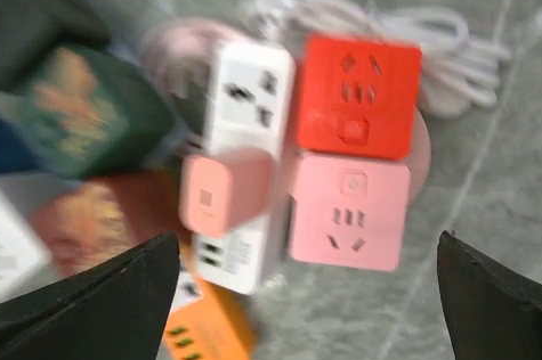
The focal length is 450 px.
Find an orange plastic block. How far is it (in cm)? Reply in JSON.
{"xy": [360, 84], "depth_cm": 22.8}
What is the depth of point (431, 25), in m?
0.312
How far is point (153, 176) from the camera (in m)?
0.288
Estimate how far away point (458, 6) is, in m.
0.309
